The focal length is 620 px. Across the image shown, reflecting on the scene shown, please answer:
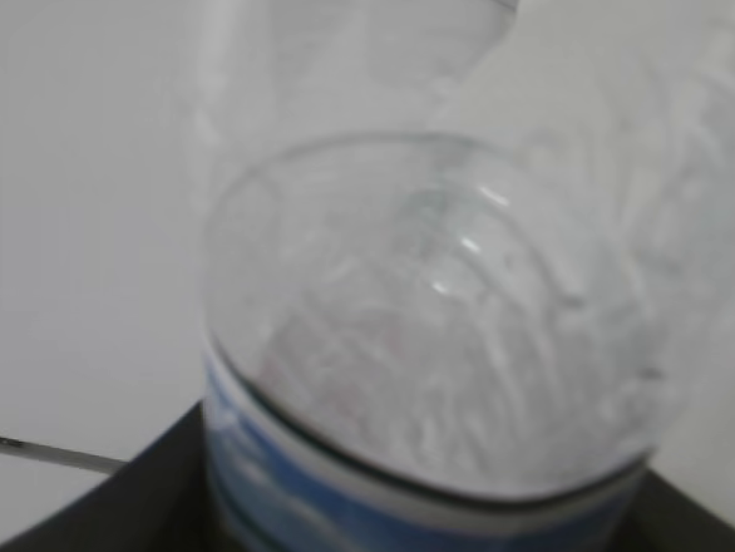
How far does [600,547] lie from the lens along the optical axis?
0.274ft

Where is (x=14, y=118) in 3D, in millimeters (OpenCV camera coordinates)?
(-190, -85, 335)

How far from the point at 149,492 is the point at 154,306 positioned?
294mm

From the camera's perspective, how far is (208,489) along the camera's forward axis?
9.4 cm

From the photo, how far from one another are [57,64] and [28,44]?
0.056ft

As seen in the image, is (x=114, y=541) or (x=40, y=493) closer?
(x=114, y=541)

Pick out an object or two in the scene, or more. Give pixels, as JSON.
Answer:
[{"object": "bottle", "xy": [443, 344]}]

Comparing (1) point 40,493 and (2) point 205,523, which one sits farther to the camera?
(1) point 40,493

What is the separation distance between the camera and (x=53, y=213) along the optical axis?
1.117 feet

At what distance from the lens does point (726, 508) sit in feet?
0.689

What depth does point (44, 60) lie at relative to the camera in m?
0.342

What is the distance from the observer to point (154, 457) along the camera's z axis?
0.089 metres

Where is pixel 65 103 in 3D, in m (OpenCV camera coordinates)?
(-0.168, -0.096, 0.346)

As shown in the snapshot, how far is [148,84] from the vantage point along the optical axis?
1.197 feet

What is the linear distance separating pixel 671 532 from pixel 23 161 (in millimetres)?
355

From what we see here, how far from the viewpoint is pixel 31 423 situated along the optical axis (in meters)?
0.331

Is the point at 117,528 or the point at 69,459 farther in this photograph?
the point at 69,459
